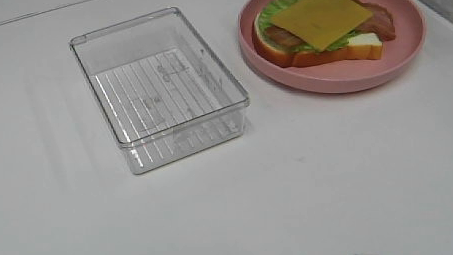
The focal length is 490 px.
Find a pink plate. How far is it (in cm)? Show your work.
Pixel: (345, 76)
Edges: (239, 33), (424, 33)
Apparent size = 424 − 239 = 185 px
Actual size ≈ 20.3 cm
Distance from the camera = focal length × actual size / apparent size = 490 × 20.3 / 185 = 53.8 cm
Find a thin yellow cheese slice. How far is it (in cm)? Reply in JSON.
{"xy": [325, 16], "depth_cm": 57.0}
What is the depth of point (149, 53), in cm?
60.2
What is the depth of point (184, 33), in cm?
56.9
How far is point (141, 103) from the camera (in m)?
0.547
